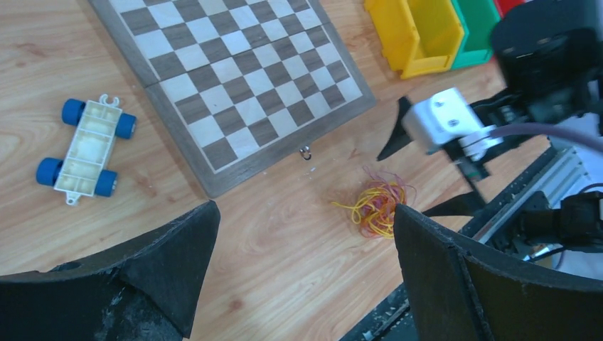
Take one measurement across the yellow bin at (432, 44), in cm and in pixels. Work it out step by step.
Real size ≈ 13.9 cm
Edges: (380, 39), (462, 39)
Size in pixels = 462 − 380 = 82 px
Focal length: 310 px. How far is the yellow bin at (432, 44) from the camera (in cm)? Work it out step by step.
Distance = focal length × real size / size in pixels = 310 × 13.9 / 82 = 52.5 cm
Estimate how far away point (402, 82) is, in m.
0.541
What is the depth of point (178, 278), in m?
0.103
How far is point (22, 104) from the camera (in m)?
0.308
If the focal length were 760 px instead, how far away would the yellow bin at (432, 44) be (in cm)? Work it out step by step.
Distance = focal length × real size / size in pixels = 760 × 13.9 / 82 = 128.8 cm
